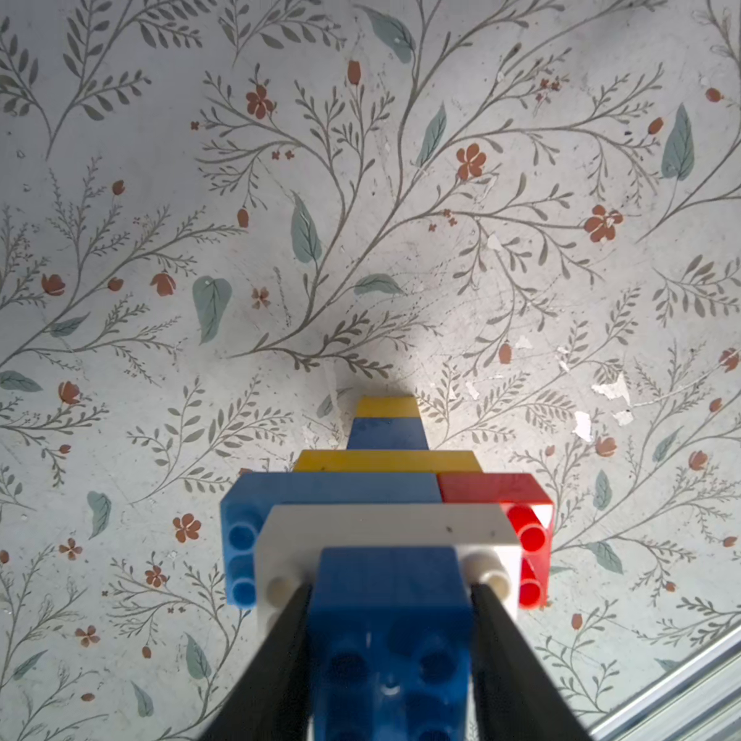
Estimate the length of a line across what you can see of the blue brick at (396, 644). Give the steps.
Physical span ~ 2.9 cm
Opposite edges: (310, 644), (469, 644)
Span in the image = 469 - 310 = 159 px
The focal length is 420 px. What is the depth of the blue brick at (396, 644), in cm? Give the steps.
Depth = focal length * physical span / span in the image = 420 * 2.9 / 159 = 7.7 cm
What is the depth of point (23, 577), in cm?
24.3
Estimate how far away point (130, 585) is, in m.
0.246
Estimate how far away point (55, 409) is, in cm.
22.5
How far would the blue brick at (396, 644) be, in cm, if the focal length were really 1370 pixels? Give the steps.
Depth = focal length * physical span / span in the image = 1370 * 2.9 / 159 = 25.0 cm
